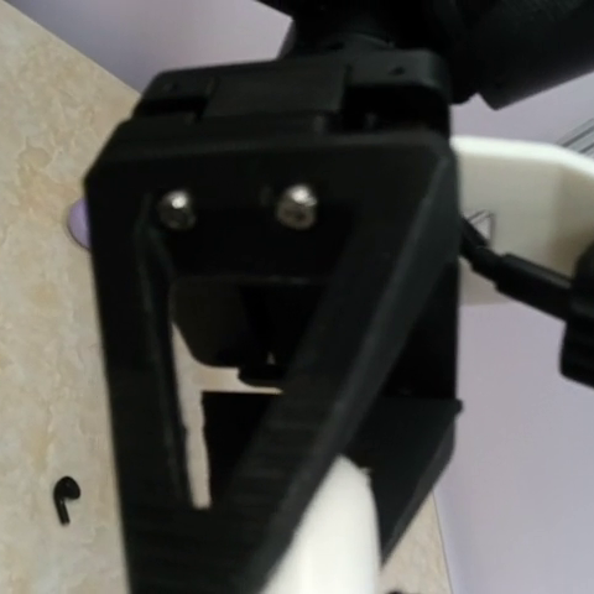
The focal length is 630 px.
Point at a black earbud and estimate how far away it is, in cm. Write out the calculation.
Pixel: (63, 495)
Edges: (57, 515), (73, 477)
Size in pixels = √((73 − 57)² + (515 − 477)²) = 41 px
Actual size ≈ 2.7 cm
Distance = focal length × actual size / size in pixels = 630 × 2.7 / 41 = 41.5 cm
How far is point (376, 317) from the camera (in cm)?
8.8
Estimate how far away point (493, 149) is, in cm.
13.0
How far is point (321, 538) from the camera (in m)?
0.090
